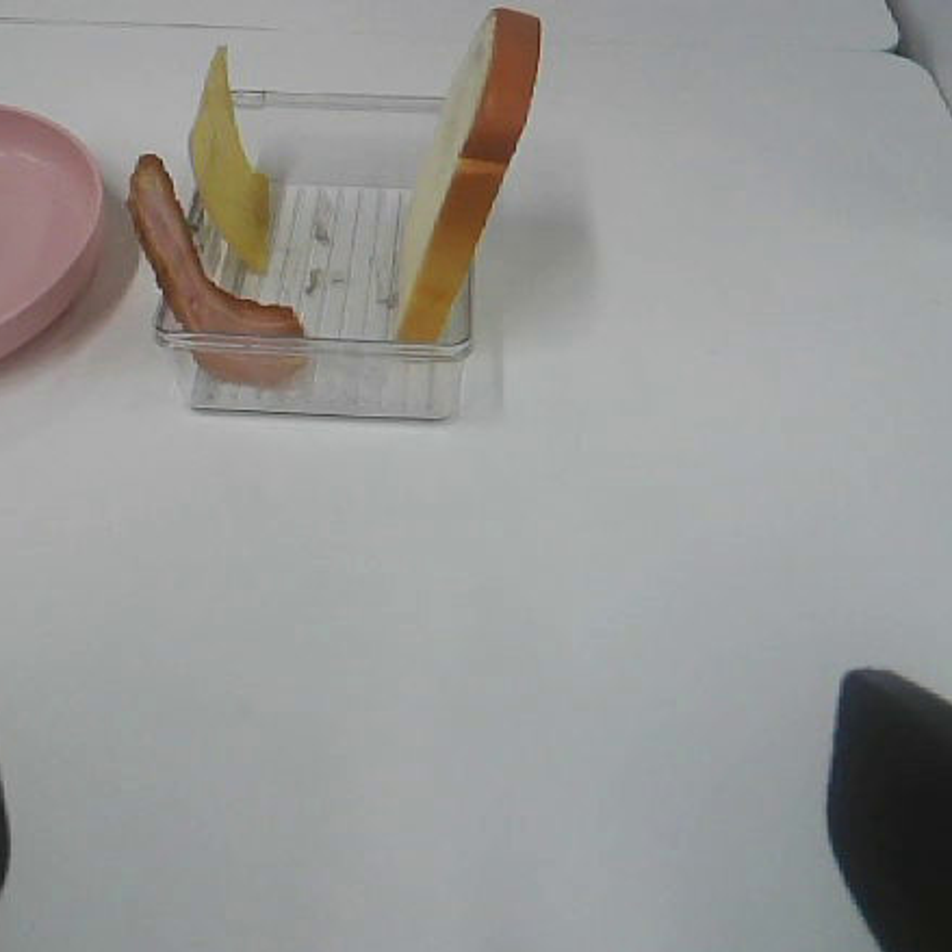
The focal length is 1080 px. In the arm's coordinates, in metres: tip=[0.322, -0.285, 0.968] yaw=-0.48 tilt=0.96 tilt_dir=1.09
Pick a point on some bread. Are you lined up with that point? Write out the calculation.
Bread: pixel (465, 176)
Going straight down, the gripper lands: below the picture
Error right in the picture ≈ 0.033 m
Error up in the picture ≈ 0.299 m
Picture right, in the arm's axes = (cos(yaw), sin(yaw)) = (cos(-0.48), sin(-0.48)) = (0.887, -0.462)
Picture up, in the arm's axes = (-sin(yaw), cos(yaw)) = (0.462, 0.887)
Move = error right · picture right + error up · picture up = 0.033 · (0.887, -0.462) + 0.299 · (0.462, 0.887) = (0.167, 0.250) m
Goal = tip + move = (0.322, -0.285) + (0.167, 0.250) = (0.489, -0.035) m
Length of the move = √(0.167² + 0.250²) = 0.301 m
Lined up (within 0.02 m)? 0.301 ≥ 0.02, so no
